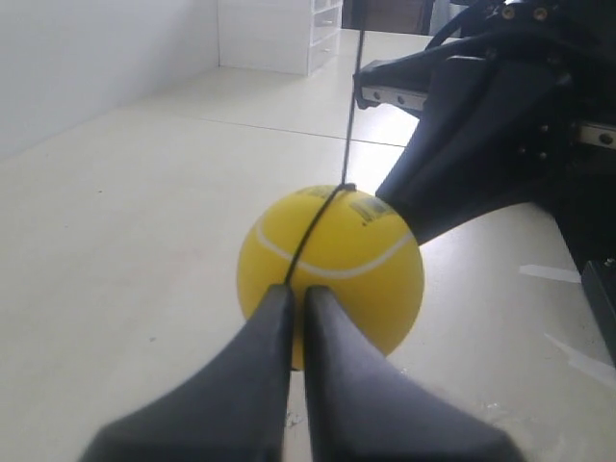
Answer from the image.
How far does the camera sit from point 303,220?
12.9cm
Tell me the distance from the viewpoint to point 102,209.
52.6cm
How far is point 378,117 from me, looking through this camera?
85.4cm
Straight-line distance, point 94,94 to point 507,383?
71.3cm
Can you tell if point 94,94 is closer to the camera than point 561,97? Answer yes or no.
no
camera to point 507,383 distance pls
33.7cm
